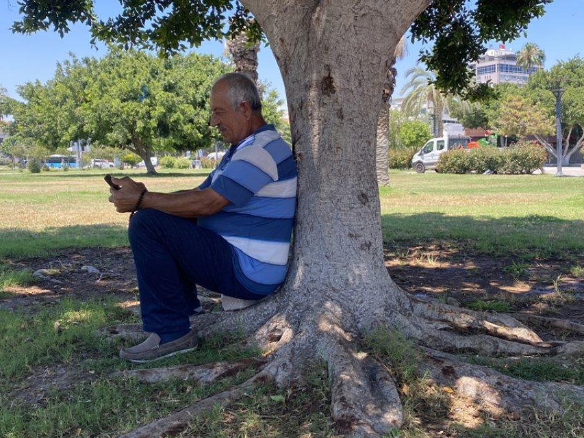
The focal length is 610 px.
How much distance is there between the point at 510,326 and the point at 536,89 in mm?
54466

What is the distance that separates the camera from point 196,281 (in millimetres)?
3131

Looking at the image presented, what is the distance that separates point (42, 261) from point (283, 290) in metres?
4.06

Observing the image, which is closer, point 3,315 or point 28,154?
point 3,315

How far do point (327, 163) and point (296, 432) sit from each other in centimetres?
139

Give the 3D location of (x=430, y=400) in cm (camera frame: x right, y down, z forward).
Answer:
(58, 76, 256)

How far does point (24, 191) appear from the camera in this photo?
2103 cm

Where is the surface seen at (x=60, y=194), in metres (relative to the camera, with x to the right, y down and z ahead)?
(-7.22, -0.78, 18.95)

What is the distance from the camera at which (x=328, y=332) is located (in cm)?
294

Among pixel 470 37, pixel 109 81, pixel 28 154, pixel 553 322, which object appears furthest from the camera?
pixel 28 154

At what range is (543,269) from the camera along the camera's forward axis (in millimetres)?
5709

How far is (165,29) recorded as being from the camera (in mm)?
5776

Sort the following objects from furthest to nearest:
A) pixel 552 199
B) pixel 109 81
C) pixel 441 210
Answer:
pixel 109 81 > pixel 552 199 > pixel 441 210

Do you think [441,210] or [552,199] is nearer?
[441,210]

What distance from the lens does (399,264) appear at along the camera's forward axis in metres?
6.09

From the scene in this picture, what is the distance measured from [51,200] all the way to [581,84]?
4625 cm

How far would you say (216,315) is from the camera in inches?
138

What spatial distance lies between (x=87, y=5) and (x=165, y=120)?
27.7m

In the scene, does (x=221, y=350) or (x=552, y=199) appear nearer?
(x=221, y=350)

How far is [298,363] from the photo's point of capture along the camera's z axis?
2.81 m

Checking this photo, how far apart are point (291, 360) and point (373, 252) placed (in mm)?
771

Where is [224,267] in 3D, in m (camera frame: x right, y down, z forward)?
(-0.34, 0.24, 3.04)

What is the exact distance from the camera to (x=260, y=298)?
3.37m
